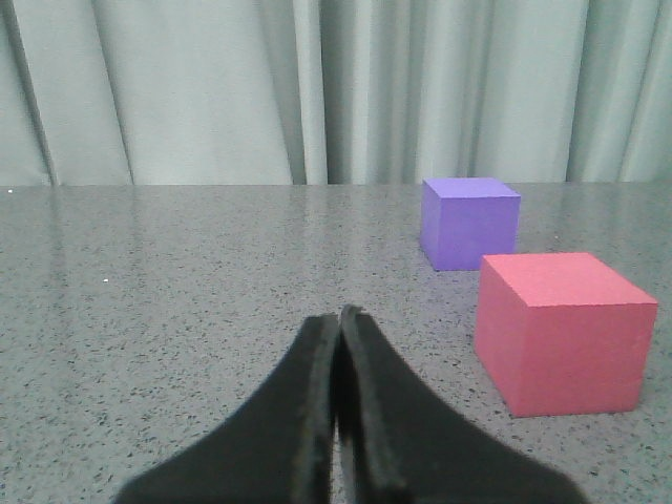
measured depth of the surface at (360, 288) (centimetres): 37.4
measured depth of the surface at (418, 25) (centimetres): 63.0
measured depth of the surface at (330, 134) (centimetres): 66.6
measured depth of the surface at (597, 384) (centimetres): 24.2
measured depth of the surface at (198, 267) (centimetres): 40.9
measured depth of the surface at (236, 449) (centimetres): 6.5
